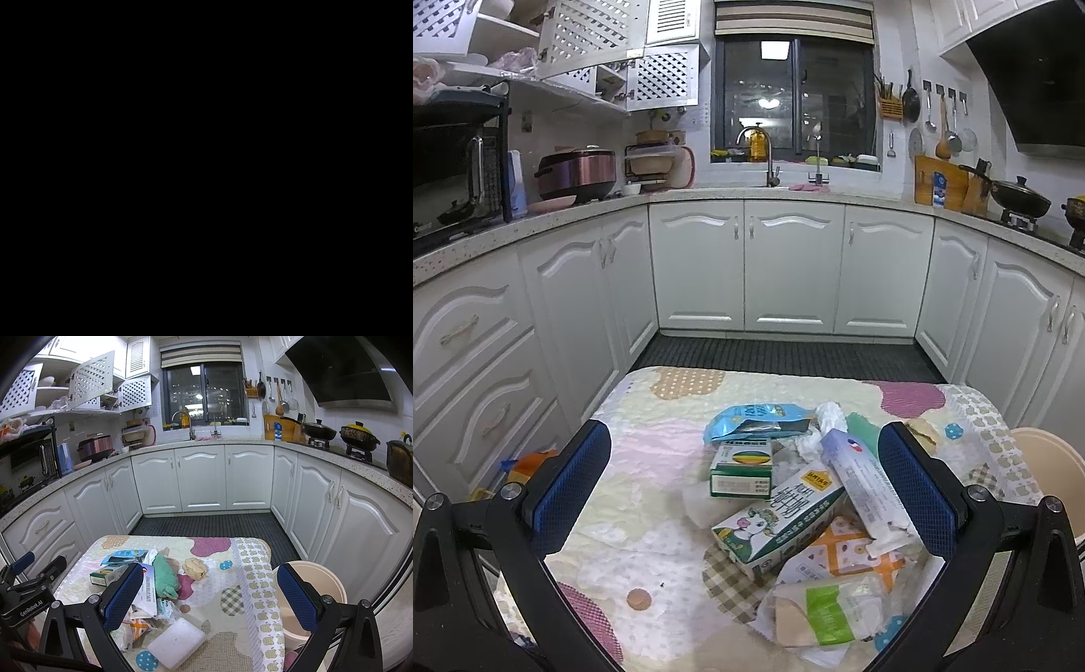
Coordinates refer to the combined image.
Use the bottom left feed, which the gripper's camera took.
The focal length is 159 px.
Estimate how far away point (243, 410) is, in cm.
165.2
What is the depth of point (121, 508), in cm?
124.2
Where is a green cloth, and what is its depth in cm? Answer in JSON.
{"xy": [165, 575], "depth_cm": 29.8}
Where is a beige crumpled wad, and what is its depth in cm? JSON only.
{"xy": [195, 568], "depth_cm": 32.4}
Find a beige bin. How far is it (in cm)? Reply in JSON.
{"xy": [317, 581], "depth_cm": 40.2}
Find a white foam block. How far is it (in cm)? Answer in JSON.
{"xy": [177, 642], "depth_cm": 18.9}
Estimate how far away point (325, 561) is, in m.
0.648
